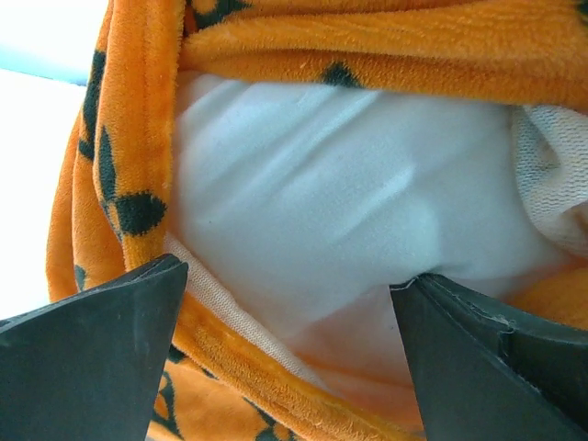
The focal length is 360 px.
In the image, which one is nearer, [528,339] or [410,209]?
[528,339]

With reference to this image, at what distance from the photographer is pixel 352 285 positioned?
131mm

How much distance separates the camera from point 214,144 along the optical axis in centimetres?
12.8

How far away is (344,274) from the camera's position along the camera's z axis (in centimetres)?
13.0

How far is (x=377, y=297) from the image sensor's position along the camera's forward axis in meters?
0.132

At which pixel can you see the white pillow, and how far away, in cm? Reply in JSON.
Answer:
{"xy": [349, 211], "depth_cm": 12.2}

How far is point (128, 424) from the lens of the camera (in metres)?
0.101

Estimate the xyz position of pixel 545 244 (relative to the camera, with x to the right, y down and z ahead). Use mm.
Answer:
(80, 7, 114)

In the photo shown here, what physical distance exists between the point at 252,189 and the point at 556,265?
0.102 metres

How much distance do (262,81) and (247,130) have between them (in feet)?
0.057

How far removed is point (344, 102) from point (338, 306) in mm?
72

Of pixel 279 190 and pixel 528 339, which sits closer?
pixel 528 339

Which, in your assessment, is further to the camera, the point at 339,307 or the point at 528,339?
the point at 339,307

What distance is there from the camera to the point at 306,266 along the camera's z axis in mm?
132

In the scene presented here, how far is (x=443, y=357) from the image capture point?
9.9cm

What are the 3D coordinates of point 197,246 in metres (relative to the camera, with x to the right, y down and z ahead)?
(-0.036, 0.010, 0.141)

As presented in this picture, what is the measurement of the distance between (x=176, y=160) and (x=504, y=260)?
118mm

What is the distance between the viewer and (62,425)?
0.250ft
